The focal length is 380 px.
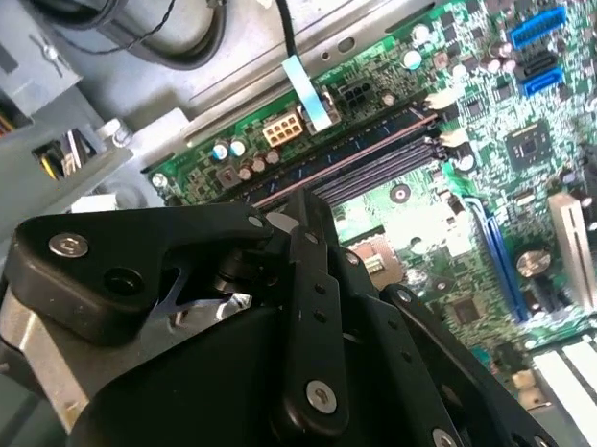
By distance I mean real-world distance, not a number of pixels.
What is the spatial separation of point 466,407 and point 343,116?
0.483 ft

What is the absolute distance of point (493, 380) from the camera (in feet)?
0.307

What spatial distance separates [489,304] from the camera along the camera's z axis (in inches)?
10.17

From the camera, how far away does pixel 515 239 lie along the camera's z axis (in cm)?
23.3

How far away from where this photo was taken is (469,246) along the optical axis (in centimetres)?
23.6

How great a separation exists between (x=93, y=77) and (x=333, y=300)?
0.191 metres

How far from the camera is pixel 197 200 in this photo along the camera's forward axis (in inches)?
8.77

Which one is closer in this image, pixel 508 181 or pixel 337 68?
pixel 337 68

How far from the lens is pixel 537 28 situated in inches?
6.80

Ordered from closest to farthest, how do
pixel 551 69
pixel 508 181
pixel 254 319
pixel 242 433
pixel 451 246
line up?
1. pixel 242 433
2. pixel 254 319
3. pixel 551 69
4. pixel 508 181
5. pixel 451 246

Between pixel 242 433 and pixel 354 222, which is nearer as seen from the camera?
pixel 242 433

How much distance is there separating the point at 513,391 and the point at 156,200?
10.75 inches

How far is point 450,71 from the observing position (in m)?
0.182

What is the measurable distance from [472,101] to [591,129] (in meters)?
0.067

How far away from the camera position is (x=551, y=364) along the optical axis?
266 millimetres

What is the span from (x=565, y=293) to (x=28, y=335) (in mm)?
290

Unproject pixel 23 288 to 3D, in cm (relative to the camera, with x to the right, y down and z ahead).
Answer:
(-4.7, 1.1, 6.4)

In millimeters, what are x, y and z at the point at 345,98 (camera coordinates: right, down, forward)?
(22, -60, 182)

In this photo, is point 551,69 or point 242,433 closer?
point 242,433

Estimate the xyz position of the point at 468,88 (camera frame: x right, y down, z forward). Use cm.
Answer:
(8.6, -6.8, 19.1)

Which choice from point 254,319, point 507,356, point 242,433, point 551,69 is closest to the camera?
point 242,433

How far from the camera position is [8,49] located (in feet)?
0.477

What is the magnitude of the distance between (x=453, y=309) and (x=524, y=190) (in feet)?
0.304
